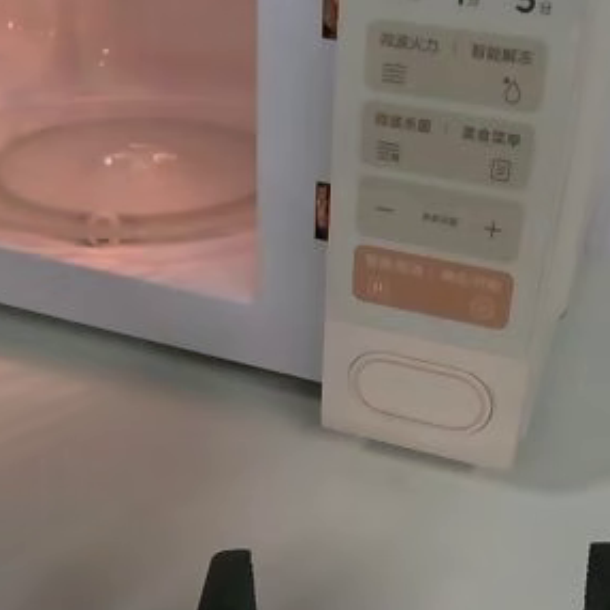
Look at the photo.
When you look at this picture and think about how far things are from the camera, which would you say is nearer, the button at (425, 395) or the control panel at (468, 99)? The control panel is closer.
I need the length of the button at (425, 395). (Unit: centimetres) Somewhere around 5.6cm.
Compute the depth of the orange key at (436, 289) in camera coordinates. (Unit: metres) 0.301m or so.
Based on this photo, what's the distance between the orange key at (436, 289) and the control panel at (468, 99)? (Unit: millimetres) Close to 69mm.
